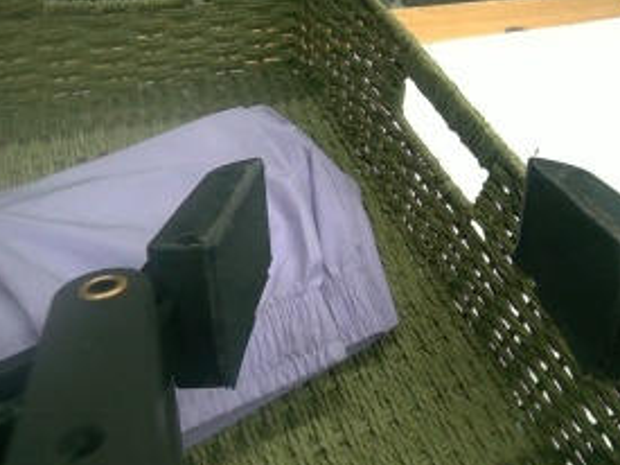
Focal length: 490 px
(1) Range to the spot at x=167, y=73?
Solution: Approximately 36.9 centimeters
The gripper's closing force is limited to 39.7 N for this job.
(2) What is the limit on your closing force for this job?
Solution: 39.7 N
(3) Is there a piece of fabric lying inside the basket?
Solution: Yes, there is fabric lying inside the basket.
(4) Give me the depth of the purple cloth near x=140, y=222.
Solution: Approximately 24.3 centimeters
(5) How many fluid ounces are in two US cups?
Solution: 16 fluid ounces
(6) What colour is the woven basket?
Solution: Dark olive green
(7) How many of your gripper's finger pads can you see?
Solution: Two finger pads are visible.
